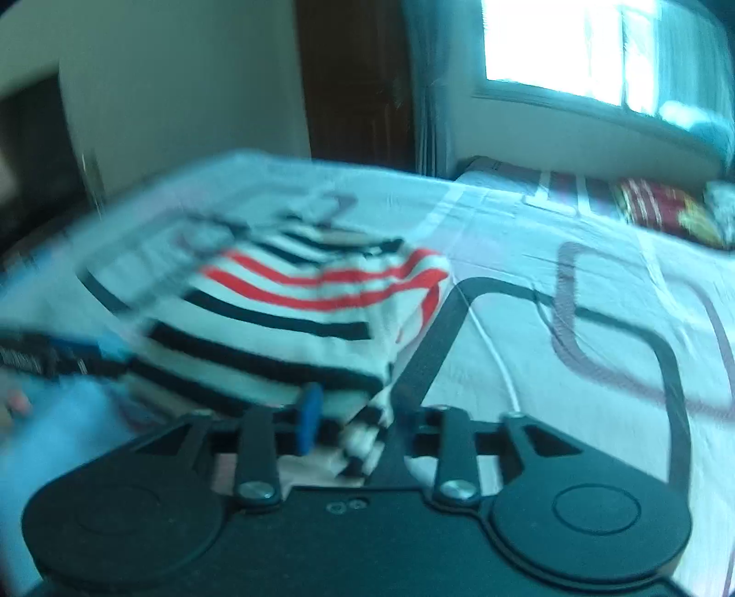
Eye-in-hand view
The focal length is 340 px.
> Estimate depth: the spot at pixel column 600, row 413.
Looking through the camera, the spot at pixel column 600, row 413 is about 8.3 in away.
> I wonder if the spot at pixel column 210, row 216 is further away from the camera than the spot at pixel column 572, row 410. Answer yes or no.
Yes
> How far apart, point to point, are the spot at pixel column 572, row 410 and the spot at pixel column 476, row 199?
The actual distance between the spot at pixel column 572, row 410 and the spot at pixel column 476, row 199 is close to 16.2 in.
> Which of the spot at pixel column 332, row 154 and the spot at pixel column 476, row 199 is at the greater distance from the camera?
Depth comparison of the spot at pixel column 332, row 154 and the spot at pixel column 476, row 199: the farther is the spot at pixel column 332, row 154.
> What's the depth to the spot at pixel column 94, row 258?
The spot at pixel column 94, row 258 sits 18.7 in from the camera.
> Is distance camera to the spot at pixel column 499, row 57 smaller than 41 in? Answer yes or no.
No
